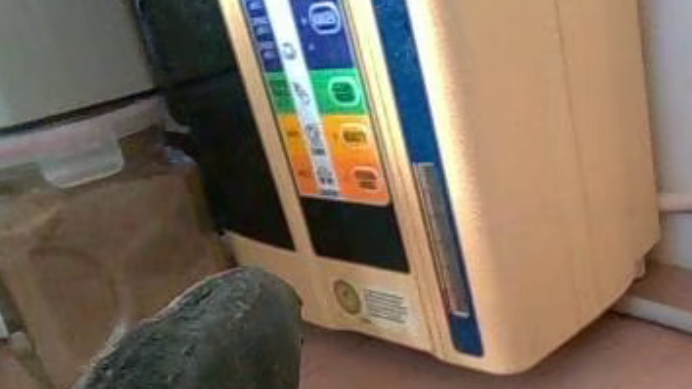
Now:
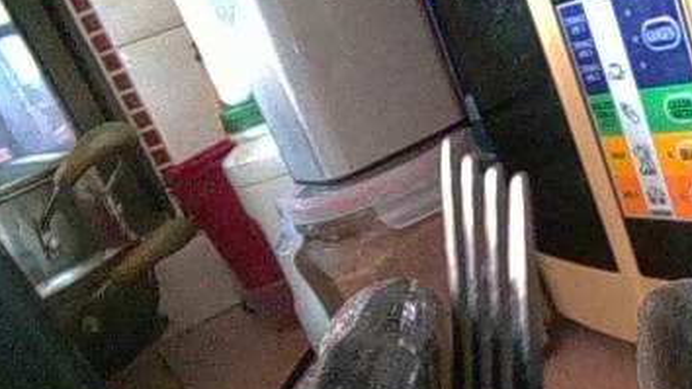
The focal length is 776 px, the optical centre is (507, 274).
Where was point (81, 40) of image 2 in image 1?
out of view
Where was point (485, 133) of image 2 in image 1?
[177, 104]
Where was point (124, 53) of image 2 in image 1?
out of view
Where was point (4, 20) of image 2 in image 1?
out of view
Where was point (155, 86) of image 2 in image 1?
out of view
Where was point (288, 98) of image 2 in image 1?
out of view
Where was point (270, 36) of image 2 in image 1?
out of view
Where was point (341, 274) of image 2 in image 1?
out of view
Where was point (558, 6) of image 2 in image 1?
out of view
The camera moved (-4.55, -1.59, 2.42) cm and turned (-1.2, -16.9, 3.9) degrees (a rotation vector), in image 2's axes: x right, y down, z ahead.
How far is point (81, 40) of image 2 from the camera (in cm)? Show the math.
Same point in image 1: out of view, so can't triangulate
Depth ≈ 77.5 cm
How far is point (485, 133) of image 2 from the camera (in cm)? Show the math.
Same point in image 1: (177, 104)
Lens distortion: small
With the camera's turn undone = (177, 104) rotated by (1.2, 16.9, -3.9) degrees = (412, 114)
Parallax in x = 412 − 485 = -73 px
Pixels from centre = 412 − 507 = -95 px
Depth = (focal length × move right − pixels from centre × move ahead) / parallax = (776 × (-4.55) − (-95) × 2.42) / (-73) = (-3530.8 − (-229.9)) / (-73) = -3300.9 / (-73) = 45.2 cm
